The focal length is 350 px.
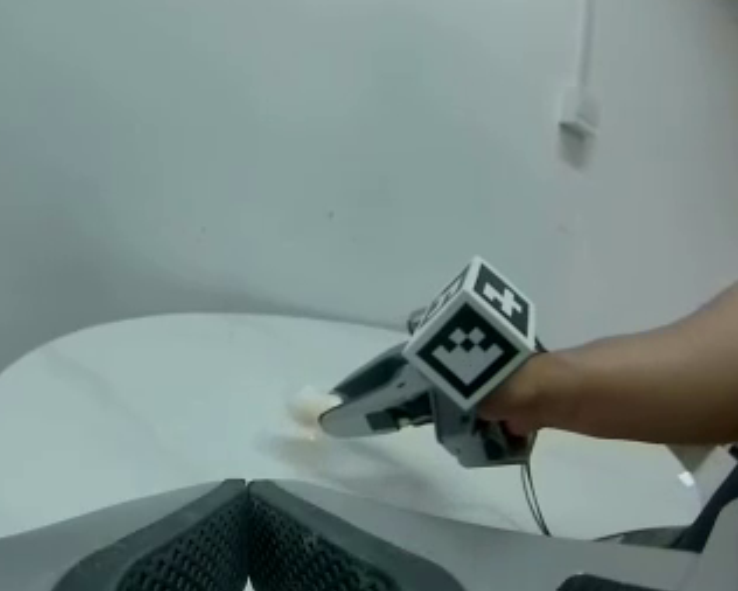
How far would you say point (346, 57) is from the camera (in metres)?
0.610

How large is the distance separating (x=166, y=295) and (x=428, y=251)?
1.858 feet

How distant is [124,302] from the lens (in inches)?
24.20

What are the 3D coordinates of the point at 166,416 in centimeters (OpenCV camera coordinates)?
(-22.3, 14.3, 34.4)

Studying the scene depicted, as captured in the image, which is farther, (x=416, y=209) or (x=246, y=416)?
(x=416, y=209)

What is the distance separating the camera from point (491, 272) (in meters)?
0.294

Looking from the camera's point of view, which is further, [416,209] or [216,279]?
[416,209]

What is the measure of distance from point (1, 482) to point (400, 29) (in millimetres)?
907

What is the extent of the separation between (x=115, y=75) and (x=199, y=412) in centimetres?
62.1

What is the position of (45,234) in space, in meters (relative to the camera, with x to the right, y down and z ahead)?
(-0.638, -0.137, 0.510)

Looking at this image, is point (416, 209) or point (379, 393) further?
point (416, 209)

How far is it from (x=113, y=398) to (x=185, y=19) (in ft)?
2.163

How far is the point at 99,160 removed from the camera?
0.511 metres

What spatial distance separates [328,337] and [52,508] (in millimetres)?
545

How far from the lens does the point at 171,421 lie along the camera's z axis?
34.2 centimetres

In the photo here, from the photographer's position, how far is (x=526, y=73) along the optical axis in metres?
0.733

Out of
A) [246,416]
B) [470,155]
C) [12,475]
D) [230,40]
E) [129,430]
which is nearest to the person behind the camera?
[12,475]

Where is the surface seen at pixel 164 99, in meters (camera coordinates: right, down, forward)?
(-0.345, -0.372, 0.524)

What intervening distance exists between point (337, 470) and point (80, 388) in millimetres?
326

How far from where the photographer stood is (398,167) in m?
0.713

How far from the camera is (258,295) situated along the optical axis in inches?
27.84

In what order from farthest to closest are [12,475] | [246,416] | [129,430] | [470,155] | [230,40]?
[470,155]
[230,40]
[246,416]
[129,430]
[12,475]

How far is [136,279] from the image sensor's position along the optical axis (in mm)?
609
